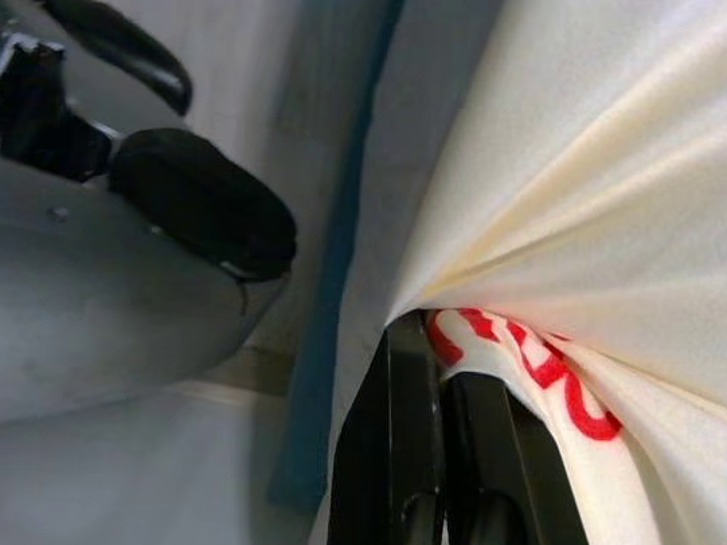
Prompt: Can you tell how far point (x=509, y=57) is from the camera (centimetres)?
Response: 7.8 centimetres

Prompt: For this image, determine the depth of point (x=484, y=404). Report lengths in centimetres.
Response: 7.2 centimetres

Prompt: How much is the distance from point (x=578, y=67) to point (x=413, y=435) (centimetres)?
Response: 5.5 centimetres

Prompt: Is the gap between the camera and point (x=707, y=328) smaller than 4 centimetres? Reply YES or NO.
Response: NO

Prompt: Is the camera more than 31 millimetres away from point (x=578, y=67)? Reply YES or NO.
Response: YES

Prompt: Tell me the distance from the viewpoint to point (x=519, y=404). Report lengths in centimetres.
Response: 7.5 centimetres

